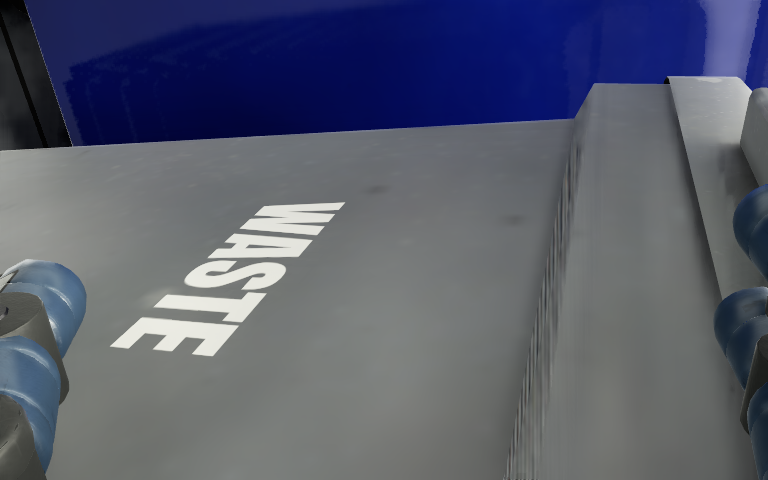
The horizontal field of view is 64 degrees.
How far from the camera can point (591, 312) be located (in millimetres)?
181

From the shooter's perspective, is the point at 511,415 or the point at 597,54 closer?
the point at 511,415

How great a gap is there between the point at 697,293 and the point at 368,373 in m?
0.104

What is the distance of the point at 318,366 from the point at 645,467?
4.23 inches

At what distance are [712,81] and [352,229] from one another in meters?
0.229

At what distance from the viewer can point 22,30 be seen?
869mm

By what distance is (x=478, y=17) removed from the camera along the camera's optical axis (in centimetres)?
54.2

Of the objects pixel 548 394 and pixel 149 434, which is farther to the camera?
pixel 149 434

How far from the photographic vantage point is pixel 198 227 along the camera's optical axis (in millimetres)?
324

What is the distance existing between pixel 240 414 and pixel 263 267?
0.093 meters

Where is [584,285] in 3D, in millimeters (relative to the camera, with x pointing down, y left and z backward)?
(14, -63, -194)

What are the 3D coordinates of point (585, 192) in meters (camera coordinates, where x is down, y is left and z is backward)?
(-0.019, -0.083, -0.252)

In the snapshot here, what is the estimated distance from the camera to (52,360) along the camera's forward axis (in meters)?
0.105

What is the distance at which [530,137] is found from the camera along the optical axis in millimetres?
372

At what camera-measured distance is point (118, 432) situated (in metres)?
0.191

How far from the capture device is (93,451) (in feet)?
0.608

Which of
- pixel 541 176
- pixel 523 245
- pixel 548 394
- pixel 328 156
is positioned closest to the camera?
pixel 548 394

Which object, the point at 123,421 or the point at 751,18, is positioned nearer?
the point at 123,421

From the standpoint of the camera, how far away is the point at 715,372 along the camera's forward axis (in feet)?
0.510

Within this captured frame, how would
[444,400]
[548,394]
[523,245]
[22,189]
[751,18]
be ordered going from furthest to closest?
[751,18] > [22,189] > [523,245] > [444,400] > [548,394]

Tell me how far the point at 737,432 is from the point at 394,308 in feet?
0.393

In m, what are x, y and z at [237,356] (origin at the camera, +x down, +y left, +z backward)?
(0.041, 0.052, -0.217)

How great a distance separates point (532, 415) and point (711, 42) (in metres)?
0.452
